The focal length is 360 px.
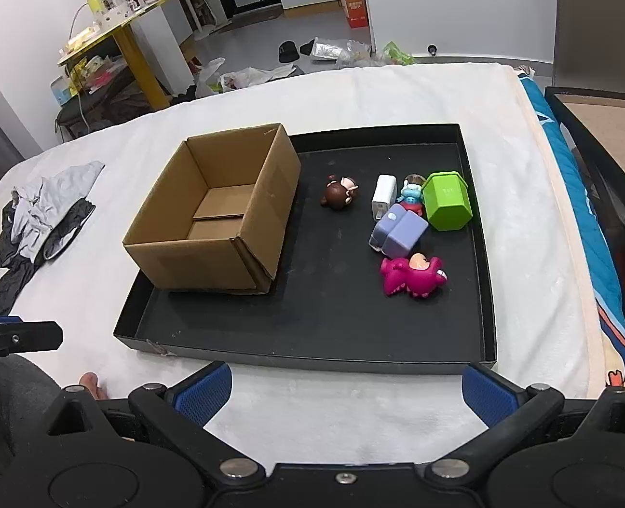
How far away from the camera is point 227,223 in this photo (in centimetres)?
47.3

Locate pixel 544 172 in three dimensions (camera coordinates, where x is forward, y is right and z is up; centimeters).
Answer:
(39.2, 29.9, 11.2)

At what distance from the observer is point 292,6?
2.256 metres

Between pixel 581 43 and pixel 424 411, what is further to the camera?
pixel 581 43

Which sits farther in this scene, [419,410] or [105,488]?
[419,410]

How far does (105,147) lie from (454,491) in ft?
3.357

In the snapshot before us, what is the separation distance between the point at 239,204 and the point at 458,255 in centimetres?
29.3

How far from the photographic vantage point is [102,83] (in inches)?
54.15

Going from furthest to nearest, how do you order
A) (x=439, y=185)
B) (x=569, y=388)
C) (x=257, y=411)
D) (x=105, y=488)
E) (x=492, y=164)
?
1. (x=492, y=164)
2. (x=439, y=185)
3. (x=257, y=411)
4. (x=569, y=388)
5. (x=105, y=488)

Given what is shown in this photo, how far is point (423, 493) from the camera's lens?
0.152 feet

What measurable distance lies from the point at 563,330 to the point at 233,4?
138.74 inches

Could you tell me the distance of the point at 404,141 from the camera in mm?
493

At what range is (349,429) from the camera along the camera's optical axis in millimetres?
294

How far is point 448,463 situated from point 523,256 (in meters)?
0.353

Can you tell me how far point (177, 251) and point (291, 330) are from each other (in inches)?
5.51

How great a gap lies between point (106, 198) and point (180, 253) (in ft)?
1.508

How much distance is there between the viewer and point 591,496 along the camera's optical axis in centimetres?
3.5

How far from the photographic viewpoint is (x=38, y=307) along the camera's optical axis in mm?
525

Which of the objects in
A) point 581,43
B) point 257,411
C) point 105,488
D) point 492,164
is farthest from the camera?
point 581,43

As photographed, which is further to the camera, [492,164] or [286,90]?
[286,90]

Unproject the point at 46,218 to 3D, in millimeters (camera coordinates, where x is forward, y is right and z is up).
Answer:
(627, -584, 87)

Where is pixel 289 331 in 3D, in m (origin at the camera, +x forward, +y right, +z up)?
(0.363, -0.024, -0.079)

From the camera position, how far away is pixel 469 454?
5.5 centimetres
